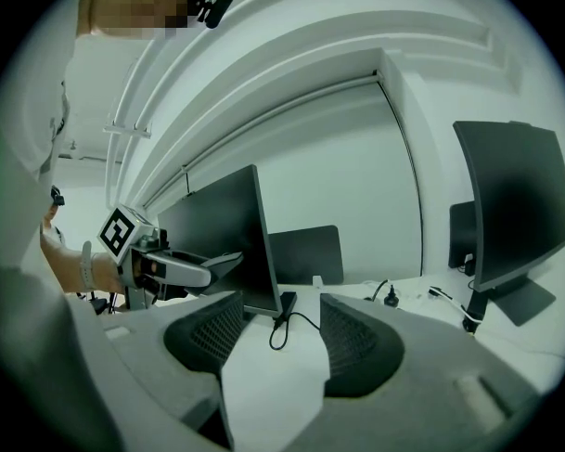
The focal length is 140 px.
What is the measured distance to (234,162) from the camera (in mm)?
1014

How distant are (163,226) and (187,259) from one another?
0.400 m

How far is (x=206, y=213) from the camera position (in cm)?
32.8

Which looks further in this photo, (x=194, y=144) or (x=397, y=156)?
(x=194, y=144)

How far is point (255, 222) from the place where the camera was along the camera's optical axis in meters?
0.264

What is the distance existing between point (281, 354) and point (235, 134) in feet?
4.196

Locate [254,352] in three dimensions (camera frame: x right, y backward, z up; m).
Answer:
(-0.070, -0.279, -0.318)

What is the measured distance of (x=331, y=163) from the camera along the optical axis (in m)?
0.709

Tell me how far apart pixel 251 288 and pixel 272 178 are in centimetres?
74.4

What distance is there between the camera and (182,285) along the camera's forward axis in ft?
0.509

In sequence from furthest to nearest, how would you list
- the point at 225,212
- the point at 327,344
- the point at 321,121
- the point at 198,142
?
the point at 198,142, the point at 321,121, the point at 225,212, the point at 327,344

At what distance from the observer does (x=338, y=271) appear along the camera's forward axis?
0.493 m

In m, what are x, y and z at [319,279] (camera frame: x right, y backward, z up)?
(0.145, -0.519, -0.211)

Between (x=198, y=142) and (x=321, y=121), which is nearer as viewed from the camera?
(x=321, y=121)

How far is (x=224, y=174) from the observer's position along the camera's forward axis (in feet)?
3.510

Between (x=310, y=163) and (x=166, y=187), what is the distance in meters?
1.992

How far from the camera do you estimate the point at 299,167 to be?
79.4 cm

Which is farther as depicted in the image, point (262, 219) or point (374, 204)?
point (374, 204)

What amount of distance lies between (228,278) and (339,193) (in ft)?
2.180

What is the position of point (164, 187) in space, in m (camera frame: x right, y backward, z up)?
(-1.678, -1.611, 0.538)

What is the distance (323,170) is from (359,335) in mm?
797

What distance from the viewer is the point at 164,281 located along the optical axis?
5.78 inches

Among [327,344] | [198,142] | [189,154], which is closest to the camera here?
[327,344]
